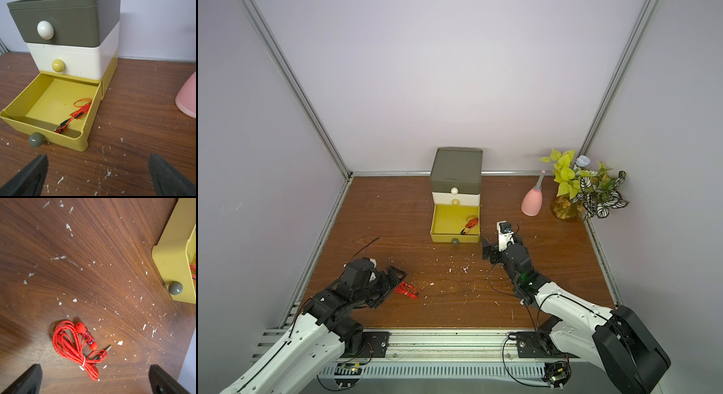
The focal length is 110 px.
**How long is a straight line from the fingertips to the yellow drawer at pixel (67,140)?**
The yellow drawer at pixel (67,140) is 4.9 inches away.

